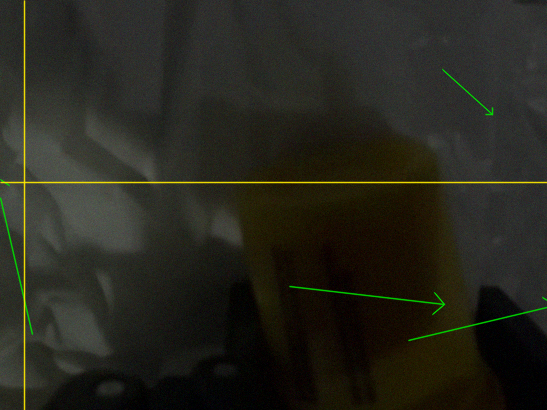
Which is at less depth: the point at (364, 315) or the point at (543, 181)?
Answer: point at (364, 315)
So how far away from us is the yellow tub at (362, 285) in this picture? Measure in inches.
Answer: 4.9
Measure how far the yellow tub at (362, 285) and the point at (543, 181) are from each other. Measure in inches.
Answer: 2.4
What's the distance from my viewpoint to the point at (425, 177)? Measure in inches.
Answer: 5.1
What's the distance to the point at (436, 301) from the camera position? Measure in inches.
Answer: 5.0
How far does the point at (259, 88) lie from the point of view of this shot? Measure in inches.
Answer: 5.7
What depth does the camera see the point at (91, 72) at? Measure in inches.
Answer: 5.5
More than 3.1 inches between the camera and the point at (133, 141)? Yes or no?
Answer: Yes.
